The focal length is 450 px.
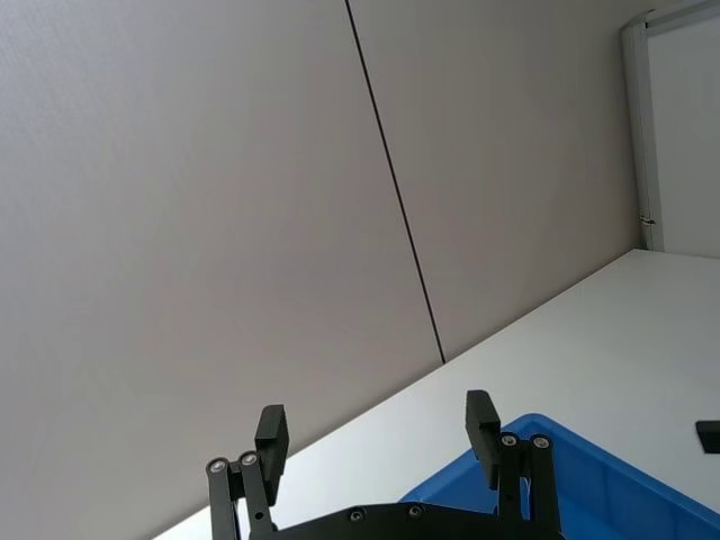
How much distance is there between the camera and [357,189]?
1.708 feet

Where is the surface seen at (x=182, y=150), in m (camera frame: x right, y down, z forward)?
(-0.174, -0.110, 0.429)

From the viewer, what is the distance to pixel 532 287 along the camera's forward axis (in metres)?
0.677

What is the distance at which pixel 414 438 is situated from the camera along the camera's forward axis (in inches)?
18.86

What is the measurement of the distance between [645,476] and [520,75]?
0.508 m

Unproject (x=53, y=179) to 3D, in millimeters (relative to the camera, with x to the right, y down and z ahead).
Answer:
(-270, -73, 383)

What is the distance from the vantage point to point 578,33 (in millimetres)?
640

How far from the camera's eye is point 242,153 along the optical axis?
45.6 centimetres

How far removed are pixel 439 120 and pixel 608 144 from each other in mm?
331

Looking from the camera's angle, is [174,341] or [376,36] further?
[376,36]

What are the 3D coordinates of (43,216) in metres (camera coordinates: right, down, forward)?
(-0.279, -0.041, 0.384)

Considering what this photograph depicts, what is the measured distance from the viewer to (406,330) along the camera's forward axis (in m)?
0.579

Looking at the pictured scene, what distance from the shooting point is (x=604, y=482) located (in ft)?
1.035

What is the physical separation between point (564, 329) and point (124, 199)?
55.1 cm

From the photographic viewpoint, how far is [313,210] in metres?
0.499

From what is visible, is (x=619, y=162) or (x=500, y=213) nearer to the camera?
(x=500, y=213)

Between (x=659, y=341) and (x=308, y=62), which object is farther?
(x=659, y=341)

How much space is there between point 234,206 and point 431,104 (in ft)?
0.901

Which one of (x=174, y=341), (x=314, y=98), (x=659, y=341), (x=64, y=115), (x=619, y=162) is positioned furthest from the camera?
(x=619, y=162)

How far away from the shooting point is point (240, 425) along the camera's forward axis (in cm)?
48.9

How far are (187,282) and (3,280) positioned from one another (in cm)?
14.8

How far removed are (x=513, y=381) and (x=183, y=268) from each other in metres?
0.391

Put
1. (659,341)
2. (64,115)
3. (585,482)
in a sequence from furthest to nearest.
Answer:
(659,341) > (64,115) > (585,482)
